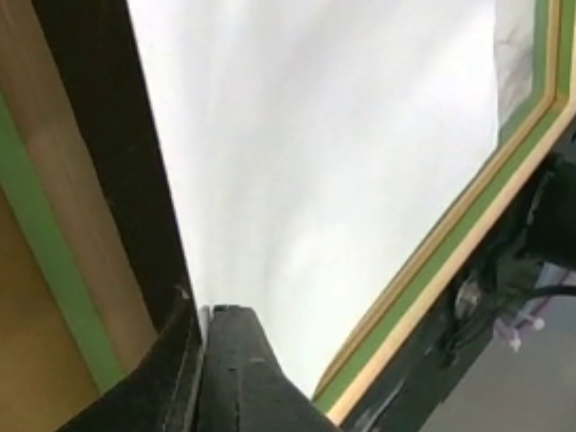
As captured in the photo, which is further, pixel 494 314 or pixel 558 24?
pixel 494 314

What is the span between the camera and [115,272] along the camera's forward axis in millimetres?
216

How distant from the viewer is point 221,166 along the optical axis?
251 millimetres

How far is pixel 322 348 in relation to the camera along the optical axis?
1.146 feet

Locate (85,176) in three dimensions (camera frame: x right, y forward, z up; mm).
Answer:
(-48, 196, 9)

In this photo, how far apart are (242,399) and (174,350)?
0.022 metres

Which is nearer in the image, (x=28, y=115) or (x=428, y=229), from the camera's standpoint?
(x=28, y=115)

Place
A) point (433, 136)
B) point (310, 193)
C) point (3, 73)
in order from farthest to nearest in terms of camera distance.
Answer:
point (433, 136)
point (310, 193)
point (3, 73)

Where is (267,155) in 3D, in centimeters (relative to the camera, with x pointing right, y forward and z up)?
(-0.7, 27.7, 2.0)

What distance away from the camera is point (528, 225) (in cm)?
49.9

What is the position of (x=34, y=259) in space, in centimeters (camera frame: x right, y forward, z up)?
(-6.7, 21.8, -1.2)

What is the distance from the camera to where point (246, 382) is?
103mm

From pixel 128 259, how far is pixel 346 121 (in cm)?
12.4

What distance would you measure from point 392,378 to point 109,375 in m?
0.226

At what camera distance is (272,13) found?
0.851 feet

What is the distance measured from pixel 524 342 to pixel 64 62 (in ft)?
1.547

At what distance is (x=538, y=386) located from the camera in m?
0.681

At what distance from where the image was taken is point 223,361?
111 mm

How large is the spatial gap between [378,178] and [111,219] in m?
0.167

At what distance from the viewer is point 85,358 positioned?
242 mm

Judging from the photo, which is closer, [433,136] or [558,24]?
[433,136]

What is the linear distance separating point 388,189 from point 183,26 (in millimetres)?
172

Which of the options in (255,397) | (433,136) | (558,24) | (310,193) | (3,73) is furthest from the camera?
(558,24)
